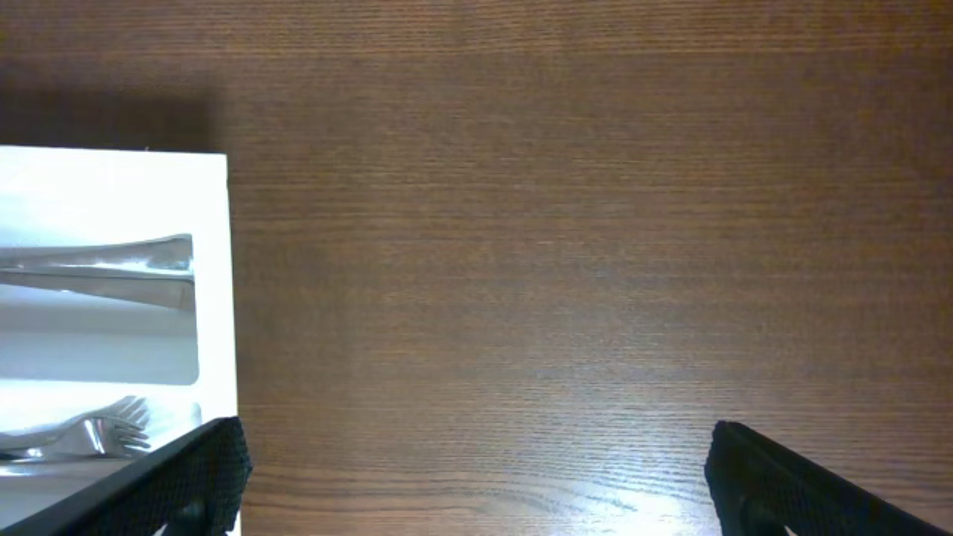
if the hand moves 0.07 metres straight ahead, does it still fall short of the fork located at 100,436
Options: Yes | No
Yes
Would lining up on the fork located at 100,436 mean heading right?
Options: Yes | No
No
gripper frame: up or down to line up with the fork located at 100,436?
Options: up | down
down
